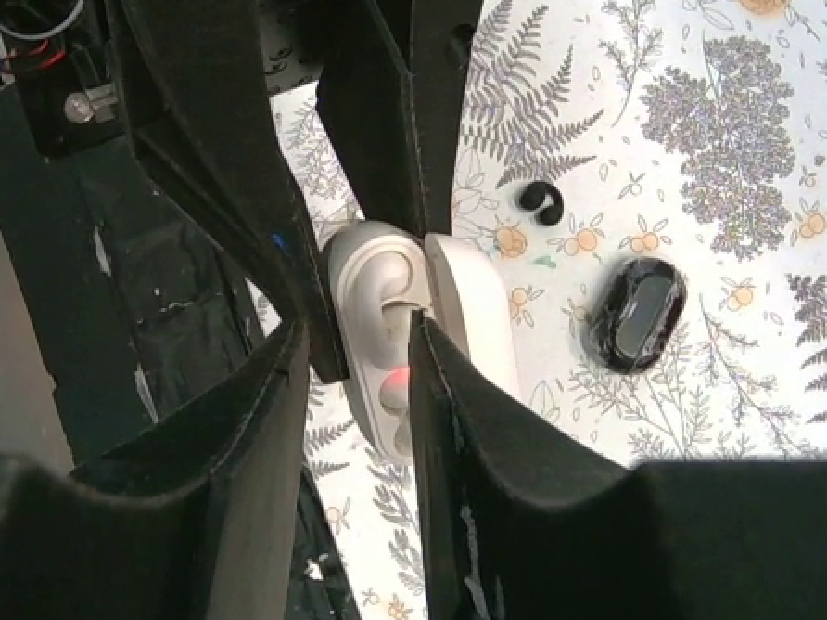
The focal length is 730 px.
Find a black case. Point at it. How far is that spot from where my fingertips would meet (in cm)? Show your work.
Where the fingertips would meet: at (357, 334), depth: about 14.9 cm
Black case: at (640, 312), depth: about 39.5 cm
Forward = object depth - fingertip depth = 39.5 - 14.9 = 24.6 cm
Right of the fingertips: about 15.2 cm
Down from the fingertips: about 2.0 cm
Distance = sqrt(forward^2 + right^2 + down^2) = sqrt(24.6^2 + 15.2^2 + 2.0^2) = 29.0 cm
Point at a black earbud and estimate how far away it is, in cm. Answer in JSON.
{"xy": [540, 201], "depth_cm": 41.9}
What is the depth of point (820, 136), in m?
0.422
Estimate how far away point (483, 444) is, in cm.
8.3
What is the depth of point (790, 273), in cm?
41.6
